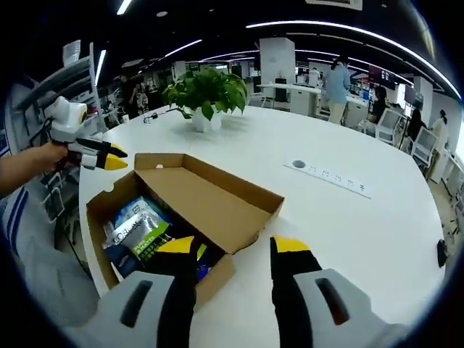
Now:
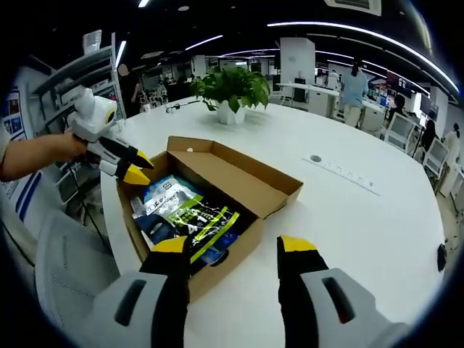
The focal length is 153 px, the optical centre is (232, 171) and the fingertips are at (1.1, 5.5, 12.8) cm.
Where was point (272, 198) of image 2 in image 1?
[248, 220]
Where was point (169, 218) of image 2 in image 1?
[135, 250]
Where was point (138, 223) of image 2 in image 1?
[107, 254]
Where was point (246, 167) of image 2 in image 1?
[221, 183]
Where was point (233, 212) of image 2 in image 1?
[200, 244]
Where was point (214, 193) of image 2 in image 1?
[179, 221]
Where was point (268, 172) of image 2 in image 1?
[245, 188]
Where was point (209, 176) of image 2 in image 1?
[174, 200]
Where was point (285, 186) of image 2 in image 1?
[264, 203]
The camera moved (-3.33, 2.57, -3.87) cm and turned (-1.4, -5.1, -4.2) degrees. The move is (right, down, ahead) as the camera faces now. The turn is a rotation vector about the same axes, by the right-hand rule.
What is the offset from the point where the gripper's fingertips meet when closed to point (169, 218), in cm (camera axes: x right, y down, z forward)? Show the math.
Match in image 1: (135, 250)
Lens distortion: too large to triangulate
Estimated depth ≈ 22.0 cm
Right of the camera ≈ -10.1 cm
Down from the camera ≈ 7.5 cm
Offset = (right, down, depth) − fingertips = (-10.1, 7.5, 22.0) − (1.1, 5.5, 12.8) = (-11.2, 2.0, 9.2) cm
Would the fingertips close on that exact spot? no
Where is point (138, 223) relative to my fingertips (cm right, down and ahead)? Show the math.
Match in image 1: (107, 254)
Lens distortion: too large to triangulate
Estimated depth ≈ 21.2 cm
Right of the camera ≈ -16.0 cm
Down from the camera ≈ 8.9 cm
Offset = (right, down, depth) − fingertips = (-16.0, 8.9, 21.2) − (1.1, 5.5, 12.8) = (-17.1, 3.4, 8.4) cm
Would the fingertips close on that exact spot? no
